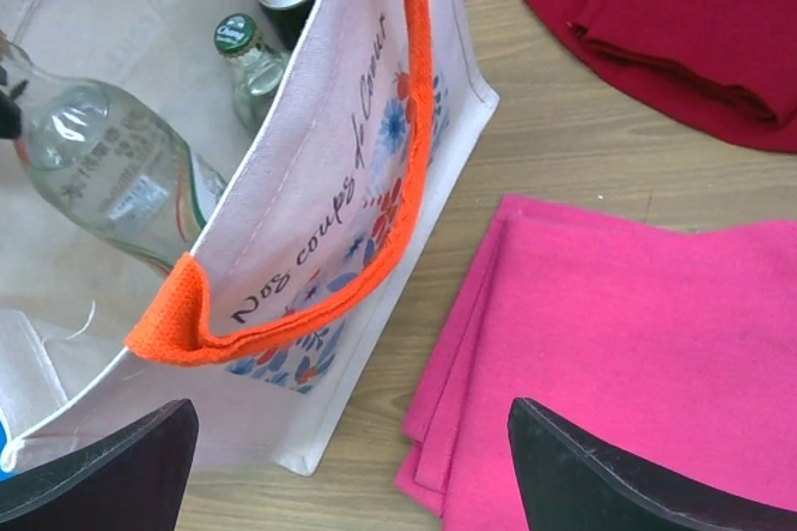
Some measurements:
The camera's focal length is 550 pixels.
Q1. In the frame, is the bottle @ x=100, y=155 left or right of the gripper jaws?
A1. left

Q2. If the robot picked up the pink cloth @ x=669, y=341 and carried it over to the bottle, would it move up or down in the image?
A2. up

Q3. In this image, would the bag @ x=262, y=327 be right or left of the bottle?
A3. right

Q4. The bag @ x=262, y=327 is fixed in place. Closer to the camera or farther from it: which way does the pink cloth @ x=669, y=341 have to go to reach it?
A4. closer

